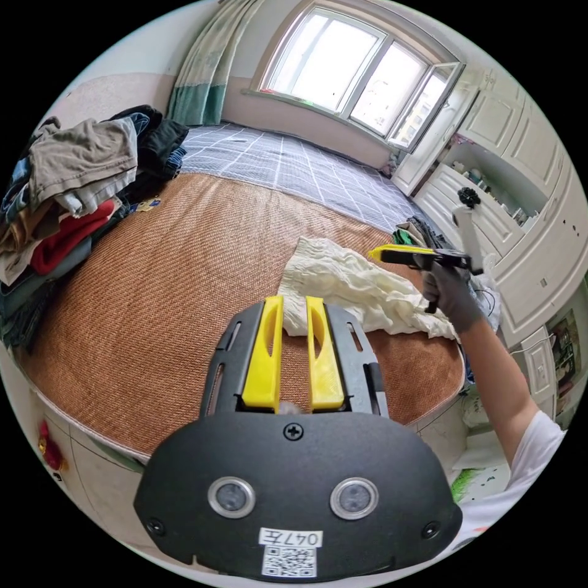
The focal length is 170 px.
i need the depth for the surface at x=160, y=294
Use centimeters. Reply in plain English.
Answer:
The depth is 46.5cm.
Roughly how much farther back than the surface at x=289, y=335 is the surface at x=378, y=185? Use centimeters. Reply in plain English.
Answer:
Roughly 217.6cm farther from the camera.
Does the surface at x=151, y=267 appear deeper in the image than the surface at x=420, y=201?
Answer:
Nope
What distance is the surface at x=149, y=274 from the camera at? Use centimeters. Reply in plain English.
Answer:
Estimated at 47.8cm.
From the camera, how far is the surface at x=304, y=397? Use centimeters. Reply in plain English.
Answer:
It's 44.4cm away.
